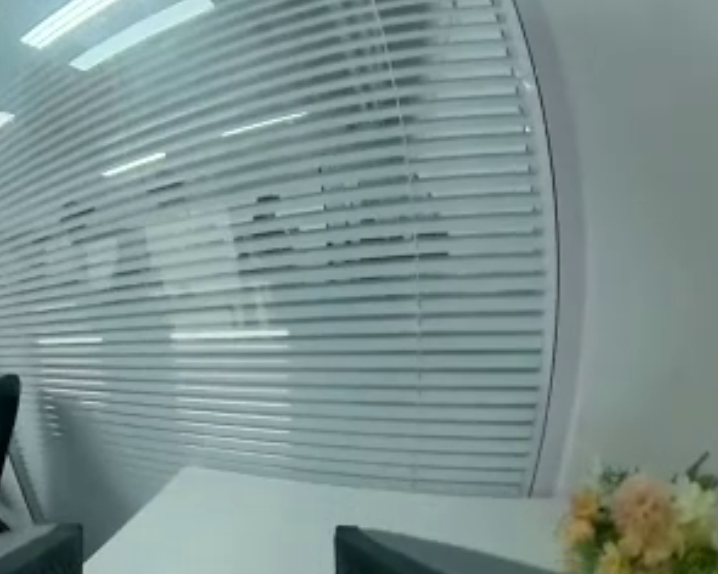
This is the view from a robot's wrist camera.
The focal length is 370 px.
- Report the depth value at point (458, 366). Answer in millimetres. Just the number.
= 485
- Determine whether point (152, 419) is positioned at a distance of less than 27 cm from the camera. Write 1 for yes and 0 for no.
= 0
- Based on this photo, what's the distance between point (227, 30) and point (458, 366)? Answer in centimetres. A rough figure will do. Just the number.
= 55
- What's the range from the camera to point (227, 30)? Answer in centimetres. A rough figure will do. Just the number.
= 46
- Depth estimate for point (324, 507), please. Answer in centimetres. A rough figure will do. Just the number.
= 43
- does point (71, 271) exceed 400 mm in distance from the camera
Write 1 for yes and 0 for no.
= 1
